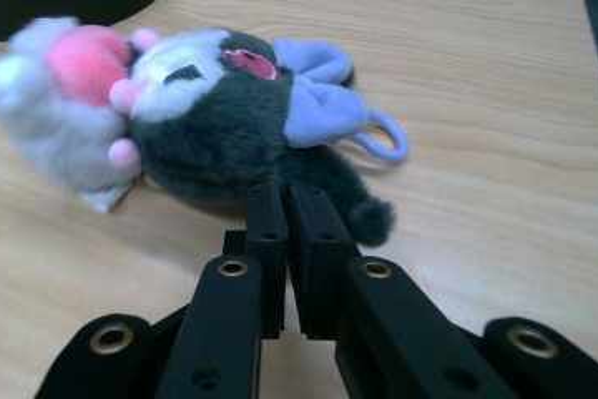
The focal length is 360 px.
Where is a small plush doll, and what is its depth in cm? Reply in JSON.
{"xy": [42, 90], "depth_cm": 10.2}
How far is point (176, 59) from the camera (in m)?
0.112
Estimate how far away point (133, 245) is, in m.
0.129
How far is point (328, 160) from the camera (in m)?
0.099
